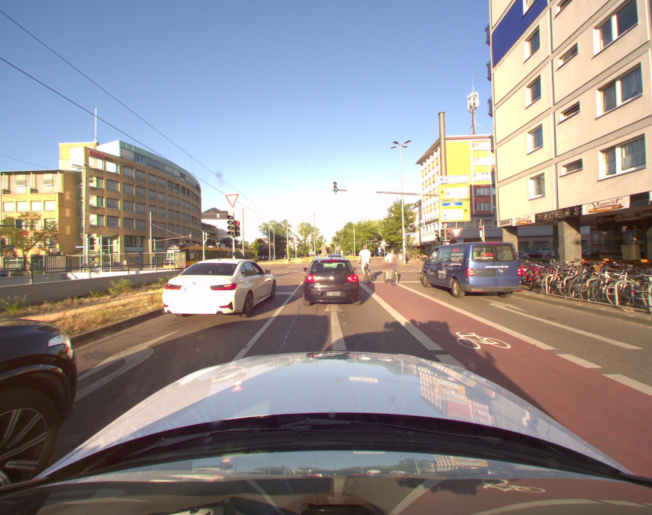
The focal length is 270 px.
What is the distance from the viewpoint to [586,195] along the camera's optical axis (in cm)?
1267

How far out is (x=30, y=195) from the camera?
52.0 meters

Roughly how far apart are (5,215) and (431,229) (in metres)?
78.8

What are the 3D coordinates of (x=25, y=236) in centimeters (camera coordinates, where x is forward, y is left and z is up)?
(5206, 5890, 401)

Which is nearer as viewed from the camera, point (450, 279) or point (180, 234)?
point (450, 279)

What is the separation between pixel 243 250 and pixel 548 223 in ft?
156

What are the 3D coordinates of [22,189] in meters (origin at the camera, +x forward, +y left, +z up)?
(53.11, 60.90, 13.46)

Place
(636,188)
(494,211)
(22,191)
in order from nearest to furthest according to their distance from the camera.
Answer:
(636,188), (494,211), (22,191)

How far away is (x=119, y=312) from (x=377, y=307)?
261 inches

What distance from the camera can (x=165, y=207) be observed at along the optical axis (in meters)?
63.2

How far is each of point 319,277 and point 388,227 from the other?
55504mm

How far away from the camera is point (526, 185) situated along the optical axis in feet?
54.3

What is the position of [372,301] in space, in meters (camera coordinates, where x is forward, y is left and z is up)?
(8.71, -1.52, -1.39)

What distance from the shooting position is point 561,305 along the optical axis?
25.7 feet

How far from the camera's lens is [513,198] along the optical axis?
17804 mm

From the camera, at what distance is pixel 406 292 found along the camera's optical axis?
1073 centimetres

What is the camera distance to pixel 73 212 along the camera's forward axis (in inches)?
2172

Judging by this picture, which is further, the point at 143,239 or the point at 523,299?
the point at 143,239

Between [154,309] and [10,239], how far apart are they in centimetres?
6692

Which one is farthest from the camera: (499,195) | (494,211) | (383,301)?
(494,211)

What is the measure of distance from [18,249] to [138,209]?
74.0ft

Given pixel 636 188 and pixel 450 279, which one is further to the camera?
pixel 636 188

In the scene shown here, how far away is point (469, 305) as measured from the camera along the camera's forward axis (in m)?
7.88
